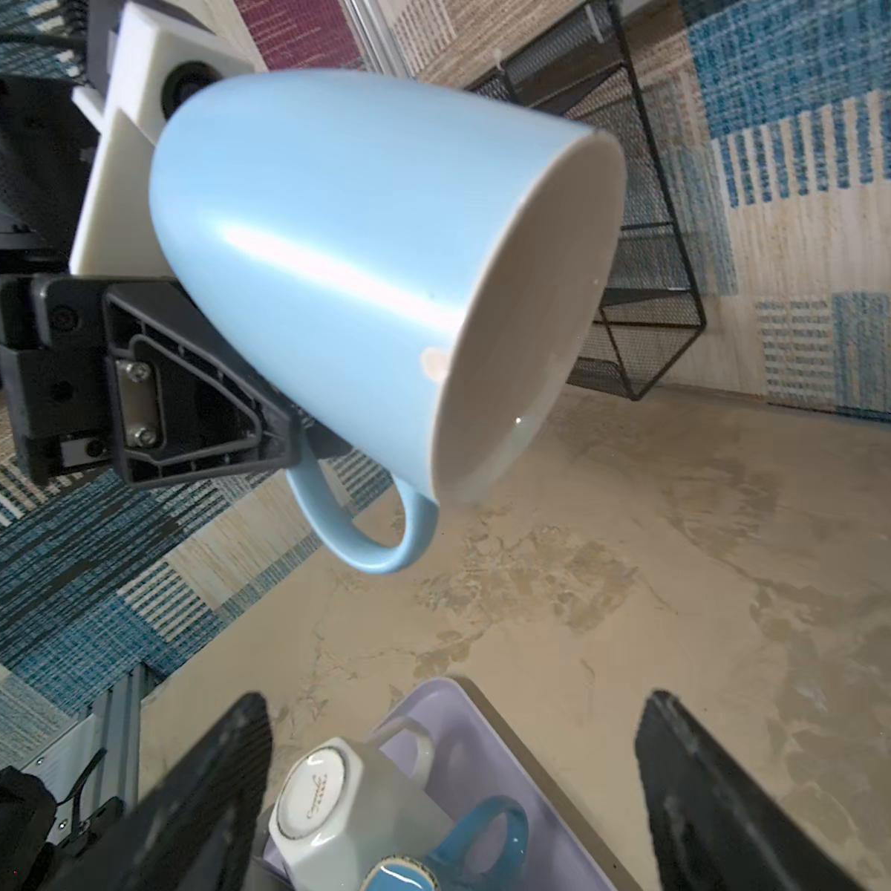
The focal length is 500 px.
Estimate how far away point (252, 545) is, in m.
0.772
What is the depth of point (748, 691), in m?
0.332
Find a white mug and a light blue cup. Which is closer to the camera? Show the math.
White mug: at (353, 811), depth ≈ 27.3 cm
Light blue cup: at (387, 224), depth ≈ 8.4 cm
Comparison: 8.4 < 27.3
Closer: light blue cup
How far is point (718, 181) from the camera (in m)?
0.471
